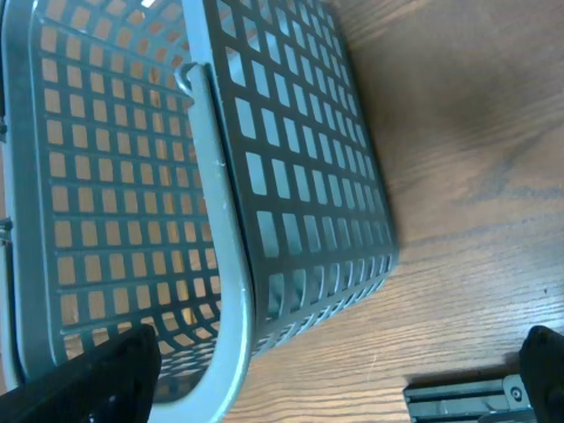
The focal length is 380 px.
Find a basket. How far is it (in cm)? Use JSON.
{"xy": [209, 94], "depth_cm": 18.6}
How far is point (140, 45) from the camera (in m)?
0.417
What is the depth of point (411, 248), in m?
0.409
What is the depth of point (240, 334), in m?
0.157
